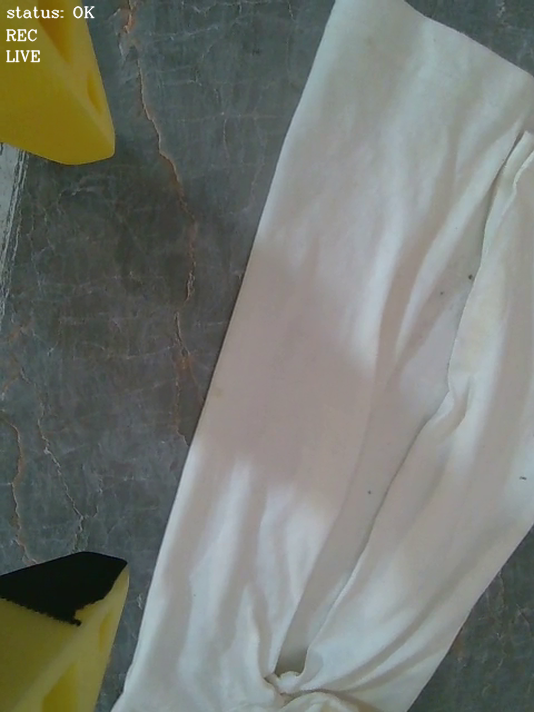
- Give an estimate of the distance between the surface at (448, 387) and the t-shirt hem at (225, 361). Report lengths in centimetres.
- 13.7 centimetres
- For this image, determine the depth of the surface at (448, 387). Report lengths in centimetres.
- 26.6 centimetres
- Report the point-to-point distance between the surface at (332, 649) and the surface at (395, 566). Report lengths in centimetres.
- 8.4 centimetres
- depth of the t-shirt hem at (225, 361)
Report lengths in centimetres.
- 24.3 centimetres
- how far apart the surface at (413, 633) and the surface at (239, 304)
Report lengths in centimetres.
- 28.6 centimetres
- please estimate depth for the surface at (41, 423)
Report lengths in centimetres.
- 24.6 centimetres
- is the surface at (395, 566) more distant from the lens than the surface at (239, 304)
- Yes
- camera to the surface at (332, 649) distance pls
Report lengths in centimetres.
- 32.3 centimetres
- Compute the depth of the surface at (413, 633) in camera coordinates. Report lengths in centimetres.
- 32.8 centimetres
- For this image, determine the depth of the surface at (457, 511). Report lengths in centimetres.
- 29.7 centimetres
